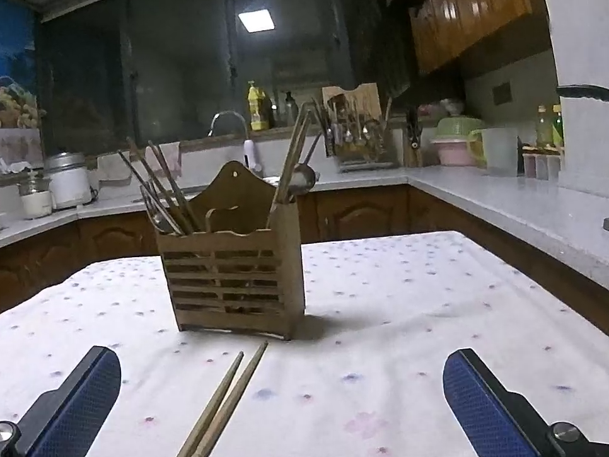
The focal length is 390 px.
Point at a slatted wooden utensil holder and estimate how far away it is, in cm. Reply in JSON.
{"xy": [231, 281], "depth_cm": 39.9}
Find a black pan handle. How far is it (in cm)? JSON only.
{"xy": [577, 90], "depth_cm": 47.3}
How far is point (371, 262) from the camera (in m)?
0.602
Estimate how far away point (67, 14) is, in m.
2.072
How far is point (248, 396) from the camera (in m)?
0.296
